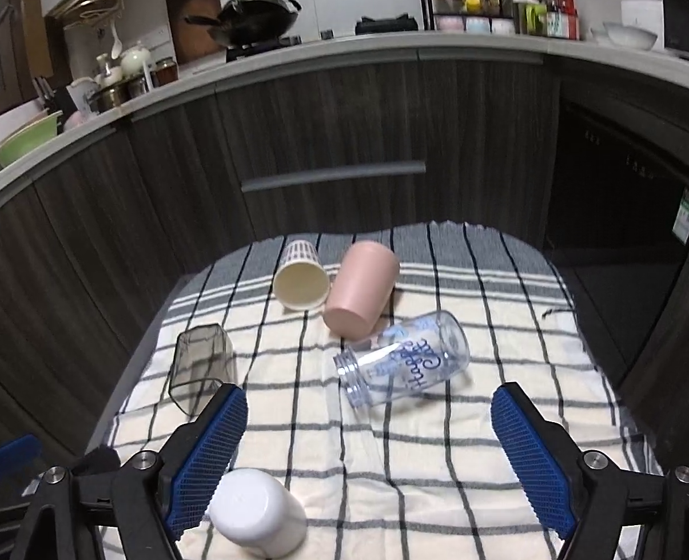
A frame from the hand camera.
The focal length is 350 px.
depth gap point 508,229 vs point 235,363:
66.9cm
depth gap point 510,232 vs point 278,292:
62.8cm
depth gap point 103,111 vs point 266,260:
65.2cm
